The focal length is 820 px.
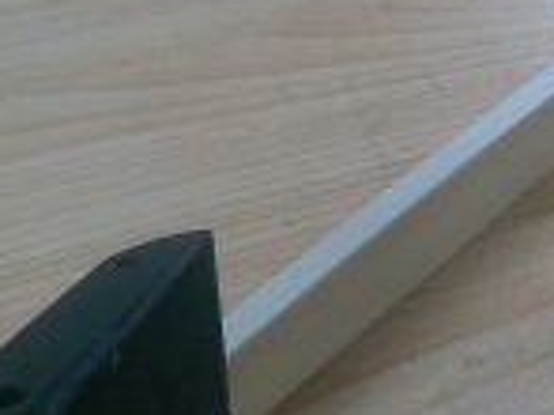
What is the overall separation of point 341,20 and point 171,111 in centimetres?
5.2

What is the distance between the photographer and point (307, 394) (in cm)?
15.8

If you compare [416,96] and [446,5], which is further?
[446,5]

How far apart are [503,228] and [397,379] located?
0.042 m

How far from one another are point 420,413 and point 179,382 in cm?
7.4

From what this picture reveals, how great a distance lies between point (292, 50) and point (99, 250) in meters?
0.073

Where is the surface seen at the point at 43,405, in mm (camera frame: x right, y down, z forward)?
(-17, 15, 69)

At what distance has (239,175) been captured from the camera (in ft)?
0.643

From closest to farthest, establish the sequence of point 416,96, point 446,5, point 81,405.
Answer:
point 81,405 < point 416,96 < point 446,5

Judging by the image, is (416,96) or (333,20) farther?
(333,20)

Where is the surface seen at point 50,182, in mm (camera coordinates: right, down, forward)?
(-50, -5, 203)

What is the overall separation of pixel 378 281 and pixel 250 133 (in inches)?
2.46

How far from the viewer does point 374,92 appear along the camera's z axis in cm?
20.7

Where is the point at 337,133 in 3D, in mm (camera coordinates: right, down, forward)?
(15, -18, 199)

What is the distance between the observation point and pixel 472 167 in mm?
147

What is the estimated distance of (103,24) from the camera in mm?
239

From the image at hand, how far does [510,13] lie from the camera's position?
218mm

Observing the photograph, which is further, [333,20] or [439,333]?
[333,20]

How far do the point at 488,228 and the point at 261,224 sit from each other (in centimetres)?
5.0

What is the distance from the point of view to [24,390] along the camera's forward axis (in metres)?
0.071

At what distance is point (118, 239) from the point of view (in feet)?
0.621

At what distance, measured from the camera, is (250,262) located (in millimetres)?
179

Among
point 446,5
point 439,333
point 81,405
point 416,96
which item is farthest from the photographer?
point 446,5
